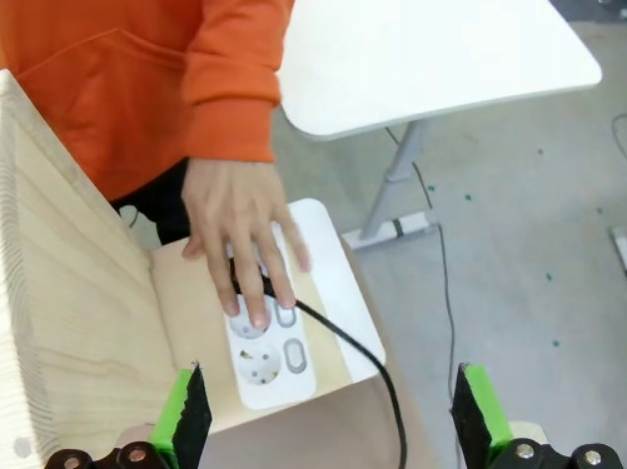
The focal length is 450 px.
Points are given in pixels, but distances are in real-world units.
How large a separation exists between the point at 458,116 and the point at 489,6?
101.3cm

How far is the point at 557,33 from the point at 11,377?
3.054ft

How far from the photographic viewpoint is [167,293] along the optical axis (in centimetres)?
44.7

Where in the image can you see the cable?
[387, 382]

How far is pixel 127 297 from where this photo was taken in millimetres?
326

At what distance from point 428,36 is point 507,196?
3.521 ft

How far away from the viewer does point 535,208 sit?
5.183 feet

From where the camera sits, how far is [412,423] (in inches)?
18.01

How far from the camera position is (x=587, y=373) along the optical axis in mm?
1349

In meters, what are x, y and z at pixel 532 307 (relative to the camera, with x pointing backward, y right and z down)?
(-1.431, 0.757, 0.246)

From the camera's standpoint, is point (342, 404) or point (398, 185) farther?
point (398, 185)

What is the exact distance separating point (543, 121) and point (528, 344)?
0.971m

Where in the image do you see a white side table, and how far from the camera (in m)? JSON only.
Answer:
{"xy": [421, 18], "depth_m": 0.693}

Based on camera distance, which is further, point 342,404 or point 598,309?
point 598,309

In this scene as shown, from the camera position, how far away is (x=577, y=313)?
4.694 ft

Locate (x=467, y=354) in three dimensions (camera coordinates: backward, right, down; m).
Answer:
(-1.360, 0.493, 0.382)

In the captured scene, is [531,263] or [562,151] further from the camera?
[562,151]

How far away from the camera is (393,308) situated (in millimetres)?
1408

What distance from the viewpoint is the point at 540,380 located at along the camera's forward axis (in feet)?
4.381
